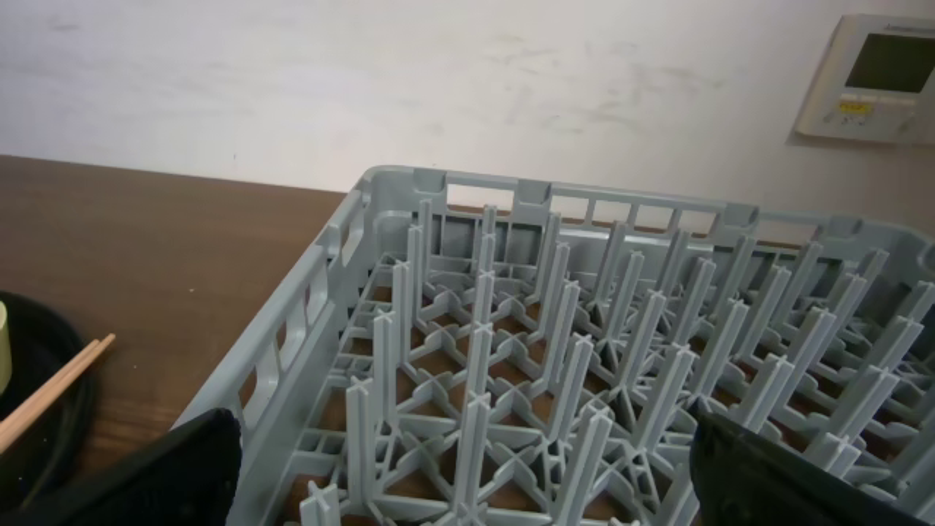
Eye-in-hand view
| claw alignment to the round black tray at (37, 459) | Left by 23.0 centimeters, then down by 13.1 centimeters. |
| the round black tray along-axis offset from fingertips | 11.3 centimeters. |
